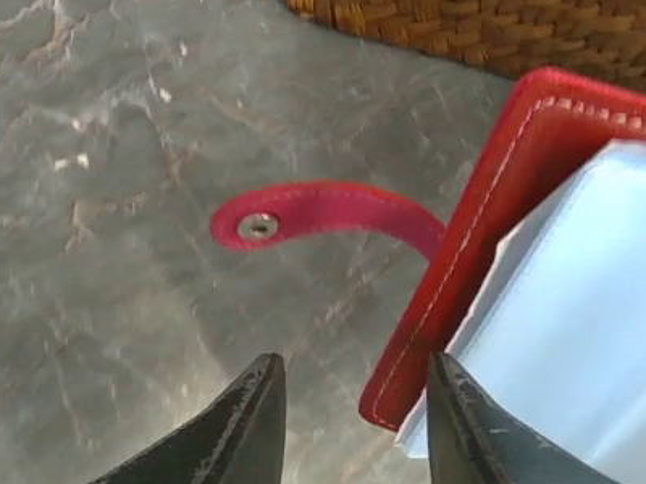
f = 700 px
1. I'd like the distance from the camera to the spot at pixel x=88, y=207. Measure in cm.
19.7 centimeters.
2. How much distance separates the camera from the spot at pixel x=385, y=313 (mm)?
Around 243 millimeters.
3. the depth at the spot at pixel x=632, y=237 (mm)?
Its depth is about 123 millimeters.
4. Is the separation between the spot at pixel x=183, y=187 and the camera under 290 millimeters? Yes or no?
Yes.
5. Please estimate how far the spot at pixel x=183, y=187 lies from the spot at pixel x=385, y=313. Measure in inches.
Estimated: 3.2 inches.
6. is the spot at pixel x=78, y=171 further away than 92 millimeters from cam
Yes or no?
Yes.
